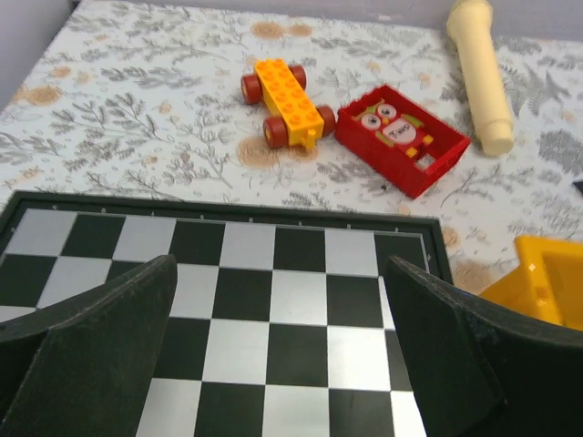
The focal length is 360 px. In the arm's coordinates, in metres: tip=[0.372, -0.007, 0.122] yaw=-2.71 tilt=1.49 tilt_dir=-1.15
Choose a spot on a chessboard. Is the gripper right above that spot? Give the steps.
Chessboard: pixel (280, 348)
Going straight down, the gripper lands at: (271, 328)
Error right in the picture ≈ 0.005 m
Error up in the picture ≈ -0.012 m
Picture right, in the arm's axes = (cos(yaw), sin(yaw)) = (cos(-2.71), sin(-2.71)) = (-0.908, -0.418)
Picture up, in the arm's axes = (-sin(yaw), cos(yaw)) = (0.418, -0.908)
Move = error right * picture right + error up * picture up = 0.005 * (-0.908, -0.418) + (-0.012) * (0.418, -0.908) = (-0.010, 0.009) m
Target = tip + move = (0.372, -0.007) + (-0.010, 0.009) = (0.362, 0.002) m
Length of the move = sqrt((-0.010)^2 + 0.009^2) = 0.013 m
Lined up (within 0.02 m)? 0.013 < 0.02, so yes
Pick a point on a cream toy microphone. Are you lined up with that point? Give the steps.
Cream toy microphone: pixel (470, 15)
Going straight down, the gripper lands at: (271, 328)
Error right in the picture ≈ 0.217 m
Error up in the picture ≈ 0.351 m
Picture right, in the arm's axes = (cos(yaw), sin(yaw)) = (cos(-2.71), sin(-2.71)) = (-0.908, -0.418)
Picture up, in the arm's axes = (-sin(yaw), cos(yaw)) = (0.418, -0.908)
Move = error right * picture right + error up * picture up = 0.217 * (-0.908, -0.418) + 0.351 * (0.418, -0.908) = (-0.050, -0.409) m
Target = tip + move = (0.372, -0.007) + (-0.050, -0.409) = (0.322, -0.416) m
Length of the move = sqrt((-0.050)^2 + (-0.409)^2) = 0.412 m
Lined up (within 0.02 m)? 0.412 >= 0.02, so no
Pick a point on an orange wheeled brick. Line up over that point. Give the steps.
Orange wheeled brick: pixel (274, 125)
Going straight down, the gripper lands at: (271, 328)
Error right in the picture ≈ -0.002 m
Error up in the picture ≈ 0.173 m
Picture right, in the arm's axes = (cos(yaw), sin(yaw)) = (cos(-2.71), sin(-2.71)) = (-0.908, -0.418)
Picture up, in the arm's axes = (-sin(yaw), cos(yaw)) = (0.418, -0.908)
Move = error right * picture right + error up * picture up = -0.002 * (-0.908, -0.418) + 0.173 * (0.418, -0.908) = (0.074, -0.156) m
Target = tip + move = (0.372, -0.007) + (0.074, -0.156) = (0.446, -0.163) m
Length of the move = sqrt(0.074^2 + (-0.156)^2) = 0.173 m
Lined up before moving (within 0.02 m)? 0.173 >= 0.02, so no
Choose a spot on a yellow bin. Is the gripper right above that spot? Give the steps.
Yellow bin: pixel (543, 289)
Going straight down, the gripper lands at: (271, 328)
Error right in the picture ≈ 0.135 m
Error up in the picture ≈ 0.004 m
Picture right, in the arm's axes = (cos(yaw), sin(yaw)) = (cos(-2.71), sin(-2.71)) = (-0.908, -0.418)
Picture up, in the arm's axes = (-sin(yaw), cos(yaw)) = (0.418, -0.908)
Move = error right * picture right + error up * picture up = 0.135 * (-0.908, -0.418) + 0.004 * (0.418, -0.908) = (-0.121, -0.060) m
Target = tip + move = (0.372, -0.007) + (-0.121, -0.060) = (0.251, -0.067) m
Length of the move = sqrt((-0.121)^2 + (-0.060)^2) = 0.135 m
Lined up (within 0.02 m)? 0.135 >= 0.02, so no
